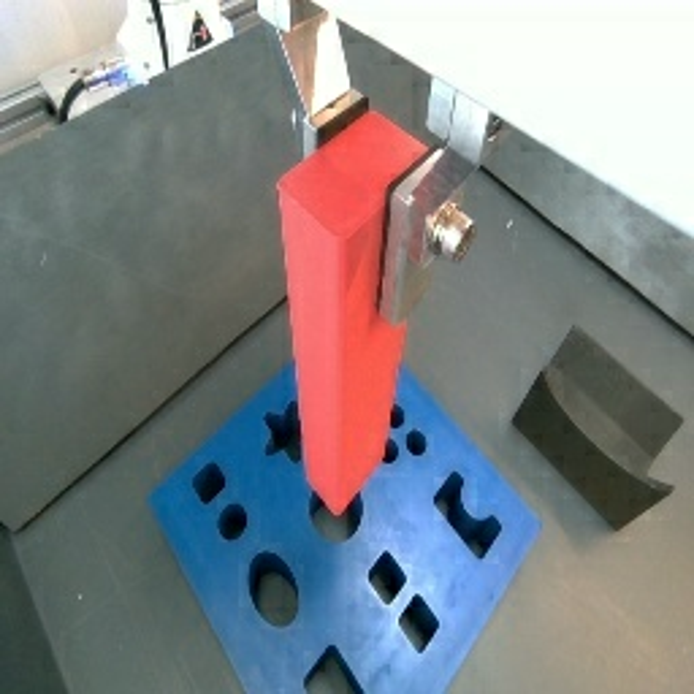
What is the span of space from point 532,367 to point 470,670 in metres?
0.25

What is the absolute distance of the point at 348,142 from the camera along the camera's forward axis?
131 millimetres

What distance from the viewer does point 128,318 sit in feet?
1.29

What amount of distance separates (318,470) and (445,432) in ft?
0.63

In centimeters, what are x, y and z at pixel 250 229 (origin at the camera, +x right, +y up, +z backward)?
(-9.5, 9.8, -45.7)

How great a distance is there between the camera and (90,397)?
383 mm

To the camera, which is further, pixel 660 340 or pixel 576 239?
pixel 576 239

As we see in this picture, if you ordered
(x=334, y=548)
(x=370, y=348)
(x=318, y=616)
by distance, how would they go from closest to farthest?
(x=370, y=348) → (x=318, y=616) → (x=334, y=548)

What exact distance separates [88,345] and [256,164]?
8.39 inches

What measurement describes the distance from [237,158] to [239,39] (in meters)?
0.09

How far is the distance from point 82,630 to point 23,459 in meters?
0.12

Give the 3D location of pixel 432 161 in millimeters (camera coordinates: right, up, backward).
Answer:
(25, 38, -114)

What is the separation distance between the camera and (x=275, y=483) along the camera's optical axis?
34.6 cm

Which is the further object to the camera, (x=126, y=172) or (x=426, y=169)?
(x=126, y=172)

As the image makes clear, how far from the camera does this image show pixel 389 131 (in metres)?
0.13

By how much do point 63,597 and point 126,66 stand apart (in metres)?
0.48

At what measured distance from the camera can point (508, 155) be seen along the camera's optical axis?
0.59m

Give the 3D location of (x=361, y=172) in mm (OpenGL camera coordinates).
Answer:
(7, 39, -125)

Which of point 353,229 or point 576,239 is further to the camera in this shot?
point 576,239

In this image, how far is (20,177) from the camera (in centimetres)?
32.6

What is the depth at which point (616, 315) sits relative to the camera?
0.50 metres

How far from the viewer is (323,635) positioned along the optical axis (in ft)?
0.98

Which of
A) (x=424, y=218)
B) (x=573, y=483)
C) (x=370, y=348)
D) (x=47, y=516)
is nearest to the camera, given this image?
(x=424, y=218)
